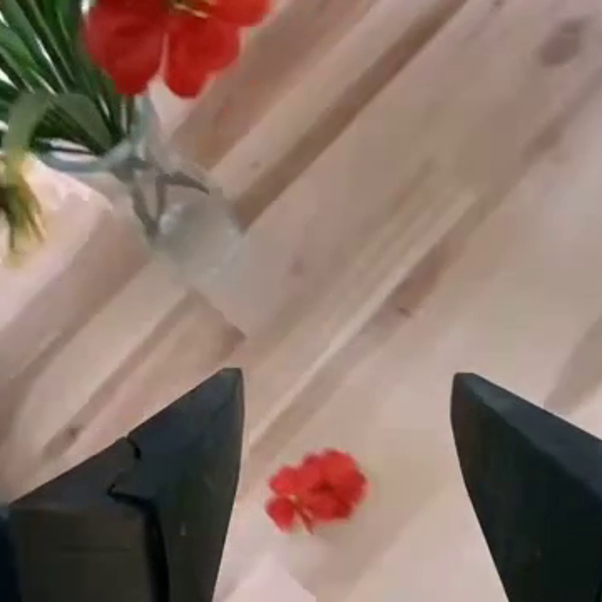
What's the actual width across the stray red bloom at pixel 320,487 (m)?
Looks like 0.033 m.
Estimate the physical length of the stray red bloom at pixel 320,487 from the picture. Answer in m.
It measures roughly 0.053 m.
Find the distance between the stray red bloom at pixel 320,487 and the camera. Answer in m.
Looks like 0.284 m.
